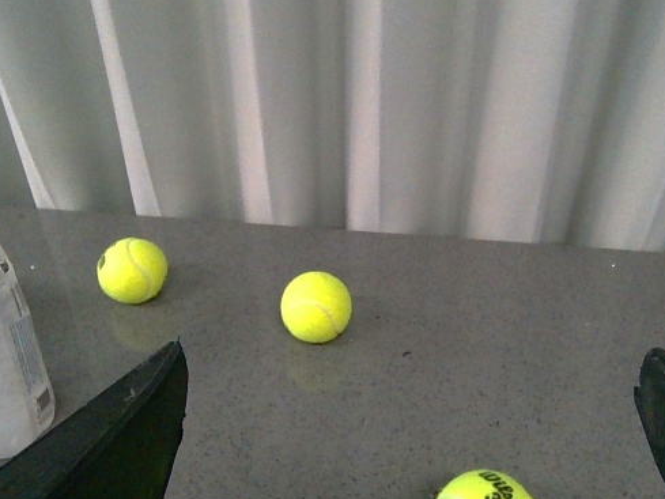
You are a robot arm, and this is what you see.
Q1. Of pixel (384, 67) and pixel (331, 169), is the latter farther from the camera? Return a boolean.
A1. true

Q2. Which is the far one, pixel (40, 234) or pixel (123, 399)?
A2. Of pixel (40, 234) and pixel (123, 399), the one farther from the camera is pixel (40, 234).

Q3. Could you work out the distance between pixel (123, 399) and pixel (208, 248)? (in cm)
A3. Pixel (208, 248) lies at a distance from pixel (123, 399) of about 61.0 cm.

Q4. How far away from the viewer does pixel (505, 19) sit? (in cm)
A4. The distance from the camera to pixel (505, 19) is 56.1 cm.

Q5. What's the camera's distance to pixel (174, 392)? (in cm)
A5. In this image, the depth of pixel (174, 392) is roughly 9.5 cm.

Q6. What's the distance to pixel (208, 248) from the camera position? (in cm)
A6. Relative to the camera, pixel (208, 248) sits at a depth of 68.0 cm.

Q7. How far from pixel (505, 19) is pixel (174, 392)? (in cm)
A7. The actual distance between pixel (174, 392) and pixel (505, 19) is close to 57.9 cm.

Q8. If I drew a straight line from pixel (331, 169) to pixel (40, 234), how long would it be? (in cm)
A8. distance from pixel (331, 169) to pixel (40, 234) is roughly 38.2 cm

